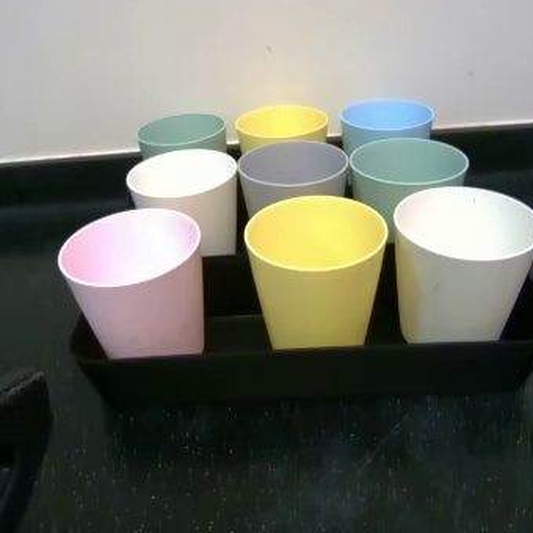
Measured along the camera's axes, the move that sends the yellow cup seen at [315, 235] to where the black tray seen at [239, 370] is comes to 5 cm to the left, 8 cm down and 4 cm back.
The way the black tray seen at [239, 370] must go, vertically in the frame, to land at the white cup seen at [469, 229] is up.
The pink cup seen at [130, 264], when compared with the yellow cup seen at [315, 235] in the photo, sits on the left.
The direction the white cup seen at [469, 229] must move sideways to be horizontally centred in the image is left.
